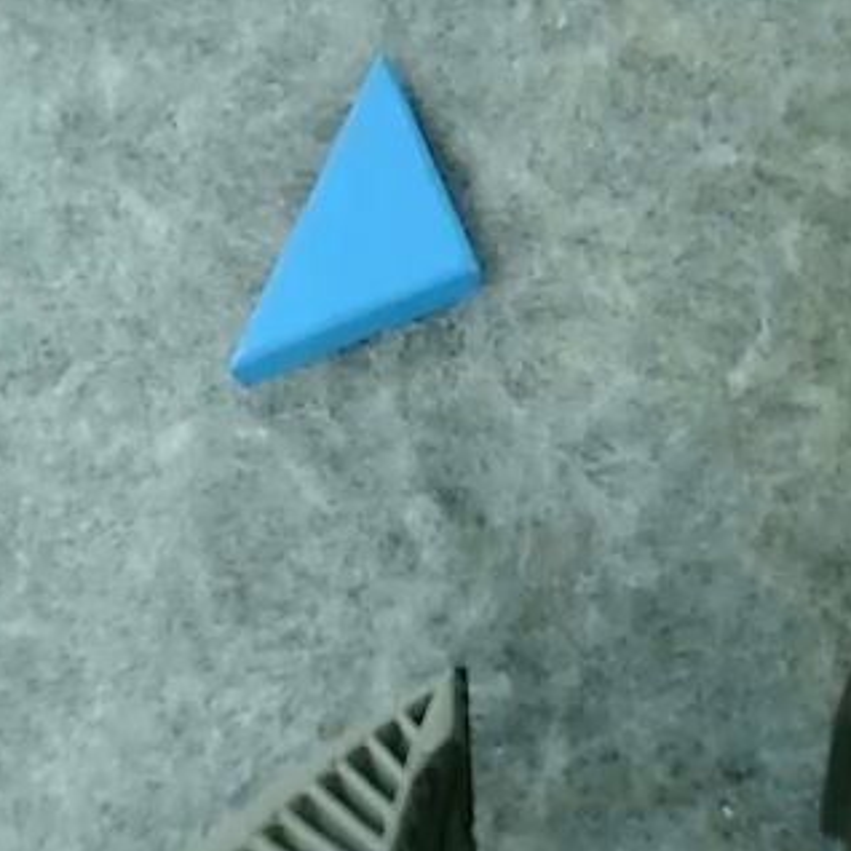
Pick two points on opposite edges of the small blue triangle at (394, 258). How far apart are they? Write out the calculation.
Physical size ≈ 2.4 cm
Edges: (300, 214), (467, 293)
Apparent size = √((467 − 300)² + (293 − 214)²) = 185 px
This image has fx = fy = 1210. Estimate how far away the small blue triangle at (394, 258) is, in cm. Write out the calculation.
Distance = focal length × physical size / apparent size = 1210 × 2.4 / 185 = 15.7 cm
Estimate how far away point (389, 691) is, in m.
0.15
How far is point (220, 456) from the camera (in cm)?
15.3
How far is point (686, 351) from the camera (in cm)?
15.2
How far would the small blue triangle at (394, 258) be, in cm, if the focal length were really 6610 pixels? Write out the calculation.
Distance = focal length × physical size / apparent size = 6610 × 2.4 / 185 = 85.8 cm
